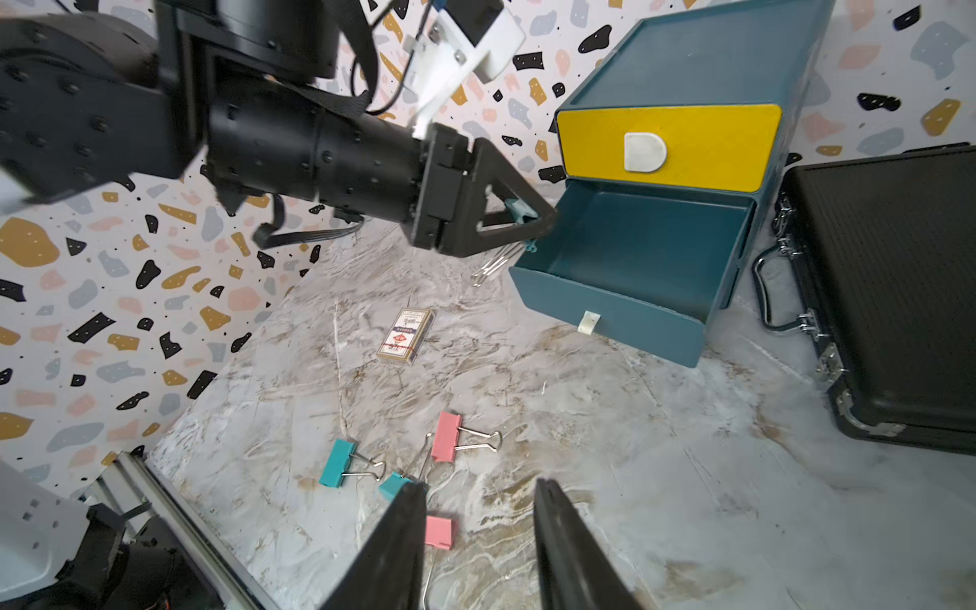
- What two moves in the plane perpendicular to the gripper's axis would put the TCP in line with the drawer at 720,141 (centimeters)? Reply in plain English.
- To center the drawer at 720,141 on the tool axis, the gripper moves 18.9 centimeters to the right and 7.4 centimeters up.
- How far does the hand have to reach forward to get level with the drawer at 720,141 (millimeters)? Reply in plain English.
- The along-axis distance from the fingertips to the drawer at 720,141 works out to 237 millimeters.
